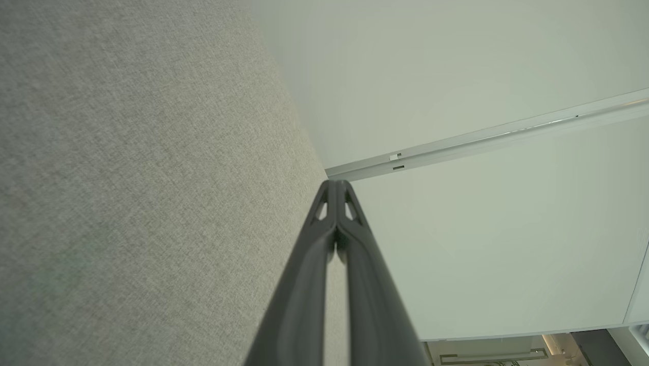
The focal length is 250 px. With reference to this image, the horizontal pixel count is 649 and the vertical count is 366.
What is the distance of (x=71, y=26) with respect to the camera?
4.83 inches

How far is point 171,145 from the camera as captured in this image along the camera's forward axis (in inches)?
6.62

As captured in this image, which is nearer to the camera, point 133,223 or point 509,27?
point 133,223

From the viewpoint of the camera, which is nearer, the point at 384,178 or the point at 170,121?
the point at 170,121

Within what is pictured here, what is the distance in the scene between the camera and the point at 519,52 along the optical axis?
54.8 centimetres

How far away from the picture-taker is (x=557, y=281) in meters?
0.864

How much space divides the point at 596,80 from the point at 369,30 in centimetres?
55.4

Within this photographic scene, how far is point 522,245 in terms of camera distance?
0.837m

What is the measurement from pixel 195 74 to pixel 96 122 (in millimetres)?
94

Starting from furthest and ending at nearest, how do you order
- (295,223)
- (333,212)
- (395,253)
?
(395,253), (295,223), (333,212)

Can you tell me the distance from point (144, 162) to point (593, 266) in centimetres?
122.7

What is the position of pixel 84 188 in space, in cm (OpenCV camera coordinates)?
(-12.0, 0.3, 12.0)

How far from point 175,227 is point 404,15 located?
2.103 feet

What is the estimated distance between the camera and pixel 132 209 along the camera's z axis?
0.139 m

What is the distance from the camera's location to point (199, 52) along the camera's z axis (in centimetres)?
20.9

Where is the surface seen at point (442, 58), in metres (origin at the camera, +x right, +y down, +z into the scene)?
(0.289, -0.304, 0.589)

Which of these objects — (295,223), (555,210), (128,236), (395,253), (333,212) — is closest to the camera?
(333,212)

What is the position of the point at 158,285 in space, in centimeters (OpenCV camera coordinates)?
(-9.8, 6.0, 14.5)

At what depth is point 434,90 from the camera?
2.075 ft

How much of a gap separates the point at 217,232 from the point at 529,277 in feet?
3.742

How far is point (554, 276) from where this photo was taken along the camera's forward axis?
865 millimetres

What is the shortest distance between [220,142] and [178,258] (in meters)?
0.099

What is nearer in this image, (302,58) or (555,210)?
(302,58)
